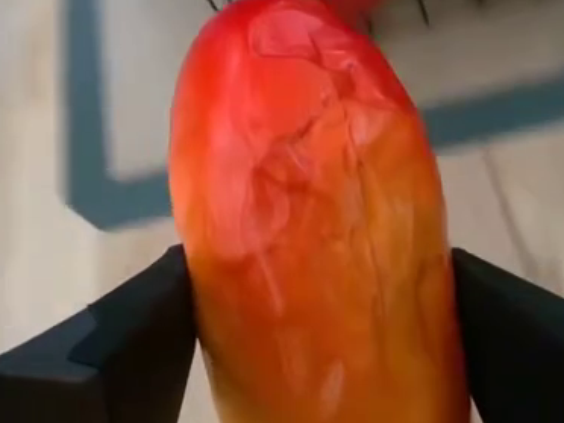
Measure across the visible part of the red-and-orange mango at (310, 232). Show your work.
Physical span: about 5.1 cm
Edges: (185, 249), (445, 215)
Apparent span = sqrt((445 - 185)^2 + (249 - 215)^2) = 262 px
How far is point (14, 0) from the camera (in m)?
0.31
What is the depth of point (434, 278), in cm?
8.9
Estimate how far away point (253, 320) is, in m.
0.09
